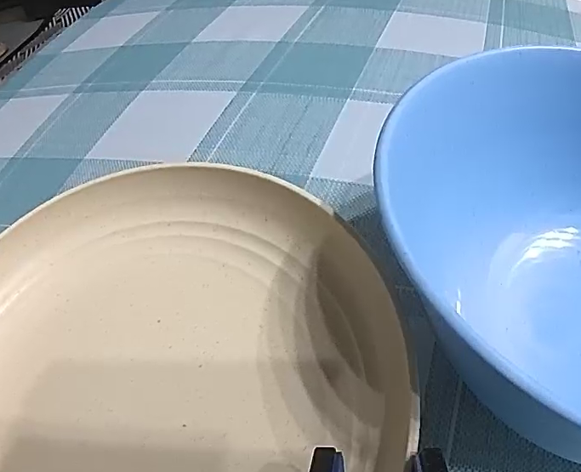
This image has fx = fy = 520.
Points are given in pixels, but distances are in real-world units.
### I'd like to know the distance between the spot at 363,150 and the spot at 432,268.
Somewhere around 13.8 cm.

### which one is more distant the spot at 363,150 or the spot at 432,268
It's the spot at 363,150.

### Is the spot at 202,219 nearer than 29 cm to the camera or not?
yes

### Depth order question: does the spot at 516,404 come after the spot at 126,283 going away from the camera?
no

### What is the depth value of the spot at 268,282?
About 19.2 cm from the camera.

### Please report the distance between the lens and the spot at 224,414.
About 17.0 cm.

